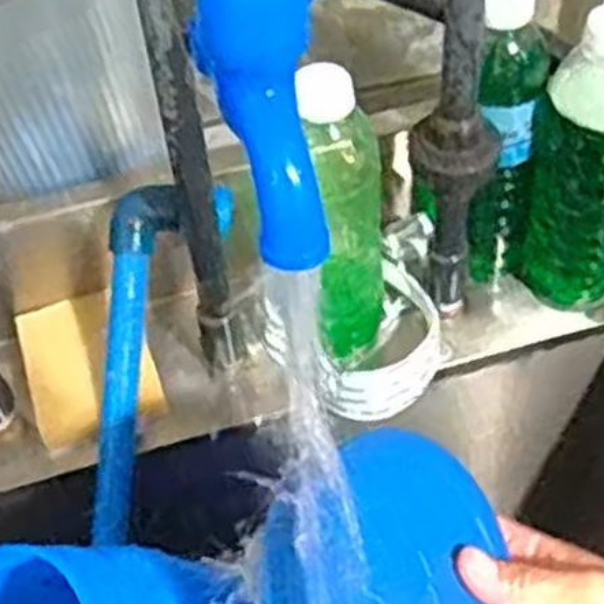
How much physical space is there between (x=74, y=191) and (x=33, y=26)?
0.409 feet

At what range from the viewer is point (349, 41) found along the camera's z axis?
785 mm

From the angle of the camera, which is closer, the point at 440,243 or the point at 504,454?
the point at 440,243

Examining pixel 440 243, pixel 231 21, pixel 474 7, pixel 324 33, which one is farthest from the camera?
pixel 324 33

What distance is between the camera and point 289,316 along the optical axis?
673mm

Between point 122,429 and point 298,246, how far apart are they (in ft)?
1.192

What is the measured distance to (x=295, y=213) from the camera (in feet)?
0.961

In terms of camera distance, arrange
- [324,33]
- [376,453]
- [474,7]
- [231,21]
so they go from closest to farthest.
[231,21] → [376,453] → [474,7] → [324,33]

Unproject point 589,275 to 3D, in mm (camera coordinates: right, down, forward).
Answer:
(189, -18, 684)

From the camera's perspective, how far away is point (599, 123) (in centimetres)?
58.0

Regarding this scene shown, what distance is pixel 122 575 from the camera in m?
0.464

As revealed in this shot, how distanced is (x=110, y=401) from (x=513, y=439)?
34.2 centimetres

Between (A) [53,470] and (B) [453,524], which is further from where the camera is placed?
(A) [53,470]

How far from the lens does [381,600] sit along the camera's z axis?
386mm

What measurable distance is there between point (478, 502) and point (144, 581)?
0.153m

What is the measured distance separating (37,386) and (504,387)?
360 millimetres

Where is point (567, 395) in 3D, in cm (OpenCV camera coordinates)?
(20.4, 7.2, 79.7)

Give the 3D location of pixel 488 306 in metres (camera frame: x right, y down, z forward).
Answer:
(0.132, 0.003, 0.736)

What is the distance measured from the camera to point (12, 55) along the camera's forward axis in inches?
22.63

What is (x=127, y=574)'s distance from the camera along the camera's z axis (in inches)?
18.37

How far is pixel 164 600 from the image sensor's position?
466 mm

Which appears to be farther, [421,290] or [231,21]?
[421,290]

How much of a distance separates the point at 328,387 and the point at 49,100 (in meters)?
0.232
